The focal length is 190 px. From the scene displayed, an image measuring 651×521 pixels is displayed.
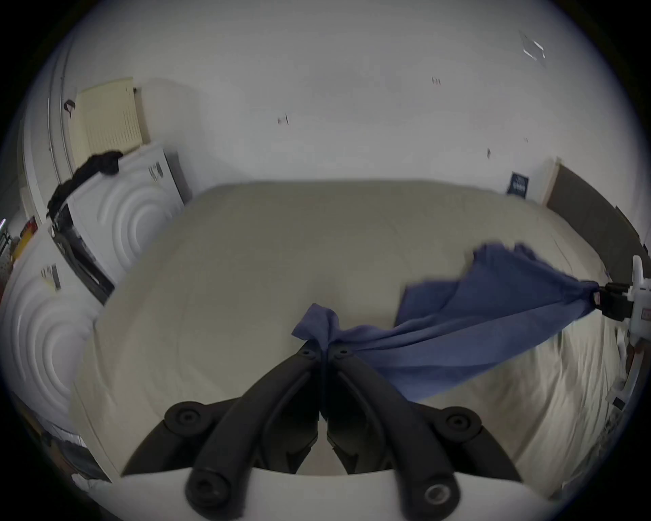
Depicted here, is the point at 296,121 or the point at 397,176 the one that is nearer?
the point at 296,121

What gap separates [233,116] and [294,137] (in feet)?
1.018

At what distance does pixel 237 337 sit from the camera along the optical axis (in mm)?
264

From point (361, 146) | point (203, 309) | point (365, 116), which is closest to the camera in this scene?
point (203, 309)

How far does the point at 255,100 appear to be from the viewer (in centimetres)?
58.7

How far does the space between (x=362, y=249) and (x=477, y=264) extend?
0.251 meters

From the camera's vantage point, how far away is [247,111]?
2.035 ft

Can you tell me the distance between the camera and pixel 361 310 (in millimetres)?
289

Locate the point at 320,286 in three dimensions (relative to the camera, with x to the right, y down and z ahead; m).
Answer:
(-0.010, 0.043, 0.330)

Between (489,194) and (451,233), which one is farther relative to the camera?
(489,194)

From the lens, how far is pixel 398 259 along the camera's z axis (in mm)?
366

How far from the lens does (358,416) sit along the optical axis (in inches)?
2.31

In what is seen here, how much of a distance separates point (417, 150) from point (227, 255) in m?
0.832

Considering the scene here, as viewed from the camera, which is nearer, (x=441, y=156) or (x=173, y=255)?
(x=173, y=255)

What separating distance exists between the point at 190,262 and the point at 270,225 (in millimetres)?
229

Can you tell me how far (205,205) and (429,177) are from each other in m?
0.978

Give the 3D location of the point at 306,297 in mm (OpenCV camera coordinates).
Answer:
(-32, 60, 313)

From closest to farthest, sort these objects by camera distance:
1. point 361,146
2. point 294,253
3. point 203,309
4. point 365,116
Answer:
point 203,309 → point 294,253 → point 365,116 → point 361,146

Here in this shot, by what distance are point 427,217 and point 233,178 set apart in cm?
88.2

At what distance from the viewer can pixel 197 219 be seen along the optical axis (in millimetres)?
560

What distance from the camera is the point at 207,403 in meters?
0.185

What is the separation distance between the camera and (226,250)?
42.2 centimetres

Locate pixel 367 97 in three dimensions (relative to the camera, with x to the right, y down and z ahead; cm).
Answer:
(16.2, -64.6, 56.5)
